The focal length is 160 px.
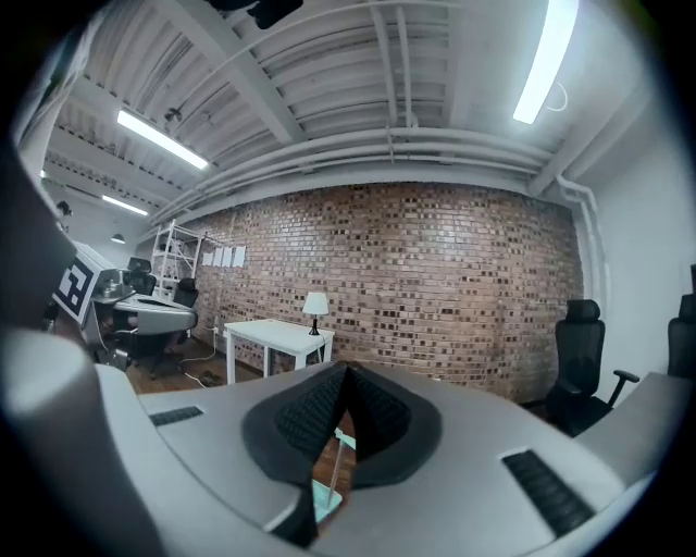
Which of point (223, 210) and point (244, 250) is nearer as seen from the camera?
point (244, 250)

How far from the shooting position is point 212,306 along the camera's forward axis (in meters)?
2.033

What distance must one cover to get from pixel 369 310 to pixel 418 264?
598 mm

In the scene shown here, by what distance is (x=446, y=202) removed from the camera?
1.377 metres

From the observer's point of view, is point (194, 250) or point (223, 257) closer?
point (223, 257)

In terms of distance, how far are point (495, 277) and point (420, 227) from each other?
835mm

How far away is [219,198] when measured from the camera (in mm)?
2334

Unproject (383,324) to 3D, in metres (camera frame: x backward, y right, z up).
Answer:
(-1.401, 0.326, -0.422)

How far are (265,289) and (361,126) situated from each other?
2.093 meters

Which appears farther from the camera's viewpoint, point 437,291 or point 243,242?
point 243,242

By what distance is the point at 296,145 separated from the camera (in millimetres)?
1322

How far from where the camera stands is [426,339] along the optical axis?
1.283 m

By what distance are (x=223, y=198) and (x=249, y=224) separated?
1058mm

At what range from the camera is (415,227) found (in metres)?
1.430

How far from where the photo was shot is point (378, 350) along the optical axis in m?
1.376

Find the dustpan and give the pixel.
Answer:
(325, 496)

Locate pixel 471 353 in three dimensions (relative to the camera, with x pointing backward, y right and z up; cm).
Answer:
(-115.5, 109.0, -66.3)

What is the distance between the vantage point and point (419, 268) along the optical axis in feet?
4.531
